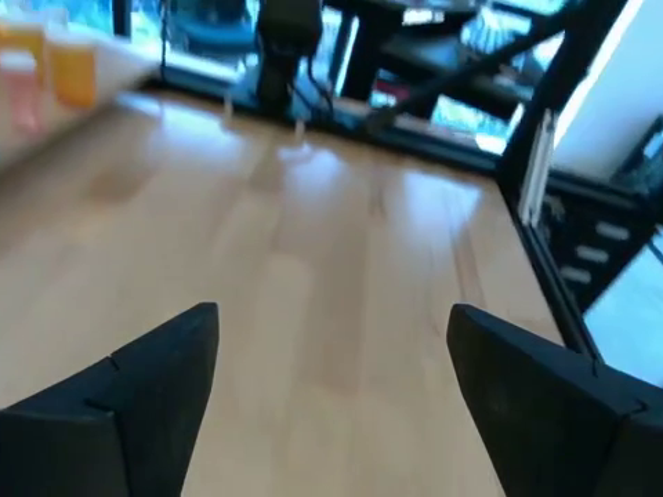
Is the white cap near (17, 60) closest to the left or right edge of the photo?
left
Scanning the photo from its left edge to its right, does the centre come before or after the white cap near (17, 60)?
after
